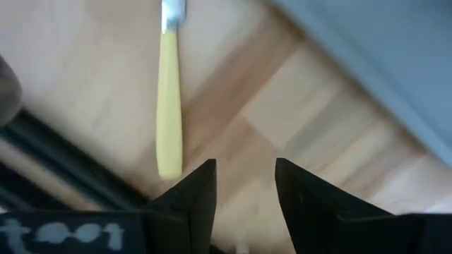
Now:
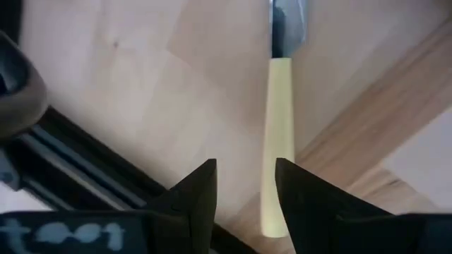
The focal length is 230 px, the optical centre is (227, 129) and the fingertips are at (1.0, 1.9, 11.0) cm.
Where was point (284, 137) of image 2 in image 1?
[173, 96]
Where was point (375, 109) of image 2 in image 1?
[234, 70]
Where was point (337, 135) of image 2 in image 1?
[210, 90]
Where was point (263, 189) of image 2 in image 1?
[157, 139]
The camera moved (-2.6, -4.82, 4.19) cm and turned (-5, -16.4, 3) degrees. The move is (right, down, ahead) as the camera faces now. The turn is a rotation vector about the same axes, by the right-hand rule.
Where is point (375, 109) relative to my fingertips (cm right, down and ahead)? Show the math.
Same point in image 1: (234, 70)
Lens distortion: small
With the camera's turn undone = (234, 70) rotated by (5, 16.4, -3) degrees = (300, 42)
Shift in x = 300 − 375 = -75 px
Pixels from centre = 300 − 227 = 73 px
Depth = (focal length × move right − pixels from centre × move ahead) ÷ shift = (230 × (-2.6) − 73 × 4.19) ÷ (-75) = (-598 − 305.87) ÷ (-75) = -903.87 ÷ (-75) = 12.1 cm
Right of the camera = (x − centre x) × depth ÷ focal length = (375 − 227) × 12.1 ÷ 230 = 7.8 cm
Down from the camera = (y − centre y) × depth ÷ focal length = (109 − 129) × 12.1 ÷ 230 = -1.1 cm
Offset = (right, down, depth) − fingertips = (7.8, -1.1, 12.1) − (1.0, 1.9, 11.0) = (6.8, -3.0, 1.1) cm
Between the fingers? no
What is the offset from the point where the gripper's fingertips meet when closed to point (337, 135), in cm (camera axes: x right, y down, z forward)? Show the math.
Same point in image 1: (210, 90)
Lens distortion: small
With the camera's turn undone = (210, 90) rotated by (5, 16.4, -3) degrees = (274, 67)
Shift in y = 67 − 135 = -68 px
Pixels from centre = 67 − 129 = -62 px
Depth = (focal length × move down − pixels from centre × move ahead) ÷ shift = (230 × (-4.82) − (-62) × 4.19) ÷ (-68) = (-1108.6 − (-259.78)) ÷ (-68) = -848.82 ÷ (-68) = 12.5 cm
Right of the camera = (x − centre x) × depth ÷ focal length = (337 − 227) × 12.5 ÷ 230 = 6.0 cm
Down from the camera = (y − centre y) × depth ÷ focal length = (135 − 129) × 12.5 ÷ 230 = 0.3 cm
Offset = (right, down, depth) − fingertips = (6.0, 0.3, 12.5) − (1.0, 1.9, 11.0) = (5.0, -1.6, 1.5) cm
Between the fingers? no
